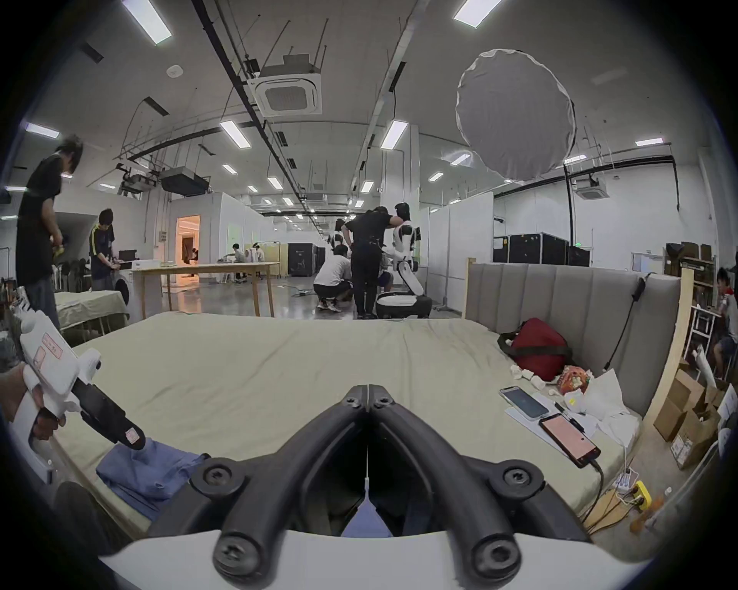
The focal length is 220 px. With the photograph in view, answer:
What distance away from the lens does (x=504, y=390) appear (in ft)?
1.577

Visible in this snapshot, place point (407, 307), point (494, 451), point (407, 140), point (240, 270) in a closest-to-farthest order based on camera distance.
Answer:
point (494, 451), point (240, 270), point (407, 307), point (407, 140)

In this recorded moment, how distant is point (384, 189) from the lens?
228.91 inches

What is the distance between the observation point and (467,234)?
288.5cm

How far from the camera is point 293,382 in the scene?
0.529 metres

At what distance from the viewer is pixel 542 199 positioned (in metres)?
5.061

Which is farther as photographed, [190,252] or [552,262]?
[190,252]

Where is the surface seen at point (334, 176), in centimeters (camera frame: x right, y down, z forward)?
(-129.5, -449.1, 741.7)

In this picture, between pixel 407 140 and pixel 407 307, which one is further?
pixel 407 140

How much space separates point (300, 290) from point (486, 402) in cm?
460.8

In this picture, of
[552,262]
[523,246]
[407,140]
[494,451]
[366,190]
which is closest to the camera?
[494,451]

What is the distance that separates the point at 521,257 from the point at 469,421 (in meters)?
4.297

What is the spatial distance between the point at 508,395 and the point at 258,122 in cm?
521.7

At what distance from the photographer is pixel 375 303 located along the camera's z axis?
285.9cm

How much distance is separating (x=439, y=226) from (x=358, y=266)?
188.9 centimetres

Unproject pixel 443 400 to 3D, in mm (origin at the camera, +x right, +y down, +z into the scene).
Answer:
(179, 254, 467)

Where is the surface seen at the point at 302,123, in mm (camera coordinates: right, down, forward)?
(-2002, -5171, 5043)

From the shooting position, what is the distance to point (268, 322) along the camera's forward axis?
1.061 meters

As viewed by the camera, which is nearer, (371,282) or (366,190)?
(371,282)

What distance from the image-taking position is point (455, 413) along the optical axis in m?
0.413

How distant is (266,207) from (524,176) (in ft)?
27.165

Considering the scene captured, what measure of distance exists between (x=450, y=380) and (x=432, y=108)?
20.947ft

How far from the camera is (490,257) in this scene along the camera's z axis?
2475 mm
